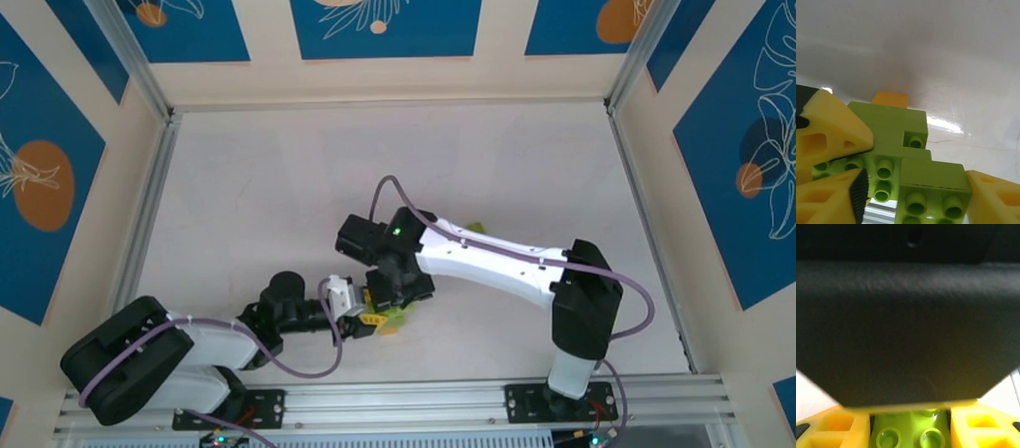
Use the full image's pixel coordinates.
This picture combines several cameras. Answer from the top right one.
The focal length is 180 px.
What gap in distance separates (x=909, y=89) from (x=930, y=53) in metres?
0.040

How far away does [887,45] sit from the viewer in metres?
0.172

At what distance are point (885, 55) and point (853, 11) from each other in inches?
1.84

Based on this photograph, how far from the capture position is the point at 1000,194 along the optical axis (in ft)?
0.222

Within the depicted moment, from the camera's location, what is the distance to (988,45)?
0.168 m

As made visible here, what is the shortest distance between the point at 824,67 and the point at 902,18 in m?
0.090

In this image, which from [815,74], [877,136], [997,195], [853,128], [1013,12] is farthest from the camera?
[815,74]

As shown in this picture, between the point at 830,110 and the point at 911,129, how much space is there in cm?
5.4

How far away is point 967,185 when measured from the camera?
0.265 feet

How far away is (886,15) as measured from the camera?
162 mm

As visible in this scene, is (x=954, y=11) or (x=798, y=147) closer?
(x=798, y=147)

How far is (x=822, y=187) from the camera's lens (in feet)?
0.235

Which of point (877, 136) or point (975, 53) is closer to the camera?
point (877, 136)

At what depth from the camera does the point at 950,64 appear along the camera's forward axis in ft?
0.579

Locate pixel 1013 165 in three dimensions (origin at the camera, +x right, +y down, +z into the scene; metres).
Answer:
(0.129, 0.065, 0.220)

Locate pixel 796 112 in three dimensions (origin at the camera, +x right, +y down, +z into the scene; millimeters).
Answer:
(-42, 0, 70)

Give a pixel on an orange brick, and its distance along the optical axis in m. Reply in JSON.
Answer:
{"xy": [889, 99], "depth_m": 0.173}

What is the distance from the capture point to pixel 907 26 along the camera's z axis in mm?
165
